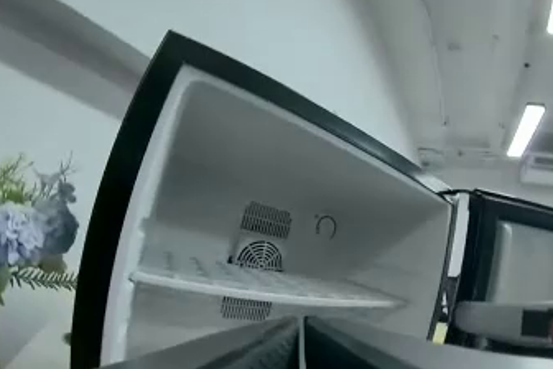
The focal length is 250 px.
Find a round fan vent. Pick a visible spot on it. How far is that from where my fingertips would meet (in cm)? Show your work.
Where the fingertips would meet: pixel (311, 310), depth ≈ 11.0 cm
Round fan vent: pixel (255, 254), depth ≈ 38.6 cm
Ahead = object depth − fingertip depth = 38.6 − 11.0 = 27.6 cm
Right of the fingertips ≈ -7.0 cm
Down from the fingertips ≈ 4.0 cm
Total distance = √(ahead² + right² + down²) = √(27.6² + (-7.0)² + 4.0²) = 28.8 cm
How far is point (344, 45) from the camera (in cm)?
134.3
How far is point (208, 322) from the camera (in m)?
0.343
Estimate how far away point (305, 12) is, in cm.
102.4
